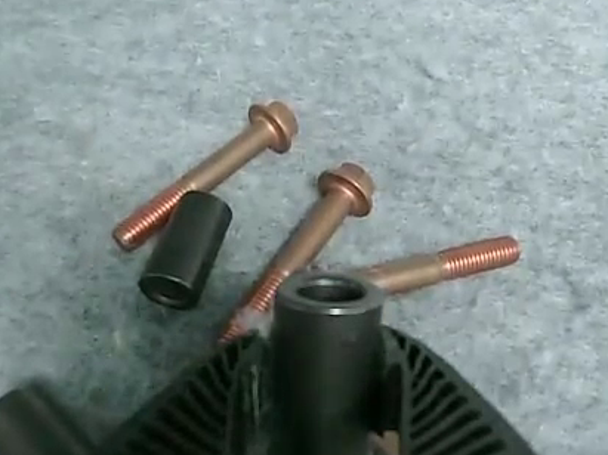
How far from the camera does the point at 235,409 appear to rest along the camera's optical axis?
0.337 ft

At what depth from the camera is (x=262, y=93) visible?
0.267 m

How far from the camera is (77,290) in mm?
207

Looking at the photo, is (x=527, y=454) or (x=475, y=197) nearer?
(x=527, y=454)

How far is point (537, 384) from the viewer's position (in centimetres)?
18.8

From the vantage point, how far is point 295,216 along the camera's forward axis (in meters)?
0.226

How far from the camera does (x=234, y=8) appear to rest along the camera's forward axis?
1.004ft

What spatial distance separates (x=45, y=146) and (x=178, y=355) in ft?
0.326

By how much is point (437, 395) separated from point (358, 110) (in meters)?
0.173

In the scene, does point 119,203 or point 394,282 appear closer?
point 394,282

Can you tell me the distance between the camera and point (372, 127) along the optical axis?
25.5cm

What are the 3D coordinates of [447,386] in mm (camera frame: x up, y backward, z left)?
(-26, -107, -23)

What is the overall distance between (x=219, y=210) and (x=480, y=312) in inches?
3.44

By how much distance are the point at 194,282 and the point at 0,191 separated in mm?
82

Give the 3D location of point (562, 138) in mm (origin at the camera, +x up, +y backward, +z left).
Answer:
(35, -255, -102)

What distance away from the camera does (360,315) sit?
0.372 ft

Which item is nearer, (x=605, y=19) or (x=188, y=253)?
(x=188, y=253)

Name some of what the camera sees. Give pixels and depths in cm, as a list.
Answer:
- upright black sleeve (324, 373): 11.4 cm
- dark sleeve (28, 427): 16.7 cm
